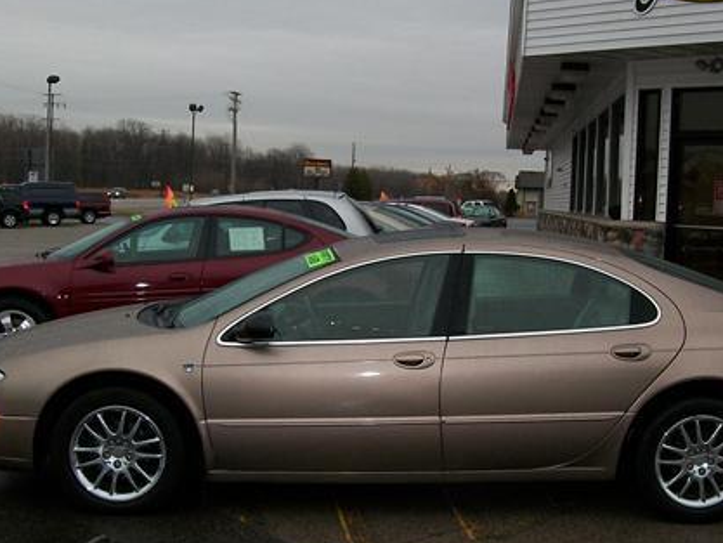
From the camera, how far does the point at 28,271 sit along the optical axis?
8.59m

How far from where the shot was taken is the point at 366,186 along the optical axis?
79.1m

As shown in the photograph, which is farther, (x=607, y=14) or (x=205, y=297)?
(x=607, y=14)

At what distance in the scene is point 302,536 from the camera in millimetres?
4592

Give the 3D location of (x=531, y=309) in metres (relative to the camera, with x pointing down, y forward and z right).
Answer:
(0.19, 4.77, 0.85)

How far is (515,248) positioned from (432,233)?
571 millimetres

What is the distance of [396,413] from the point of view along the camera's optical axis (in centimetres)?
459

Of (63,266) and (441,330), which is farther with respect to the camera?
(63,266)

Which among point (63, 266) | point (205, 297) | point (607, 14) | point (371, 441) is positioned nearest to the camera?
point (371, 441)

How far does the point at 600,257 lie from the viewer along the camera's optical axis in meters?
4.97

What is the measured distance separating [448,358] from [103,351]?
171 centimetres

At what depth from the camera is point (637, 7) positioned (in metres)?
10.2

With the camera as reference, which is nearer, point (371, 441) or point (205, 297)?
point (371, 441)

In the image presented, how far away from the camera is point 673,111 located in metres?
11.0

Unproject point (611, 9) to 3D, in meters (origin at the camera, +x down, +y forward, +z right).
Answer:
(-2.87, 10.42, 2.73)

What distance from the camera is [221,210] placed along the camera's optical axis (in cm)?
879

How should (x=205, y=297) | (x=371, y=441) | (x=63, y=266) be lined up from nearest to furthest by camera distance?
(x=371, y=441)
(x=205, y=297)
(x=63, y=266)

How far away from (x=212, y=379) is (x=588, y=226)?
9.72 m

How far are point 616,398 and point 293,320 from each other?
5.36 ft

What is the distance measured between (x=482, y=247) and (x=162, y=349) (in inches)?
66.8

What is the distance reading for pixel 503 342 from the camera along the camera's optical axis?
15.3 feet

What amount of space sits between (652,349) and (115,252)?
5.48 meters

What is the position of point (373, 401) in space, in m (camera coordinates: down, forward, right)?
(0.62, 4.59, 0.06)
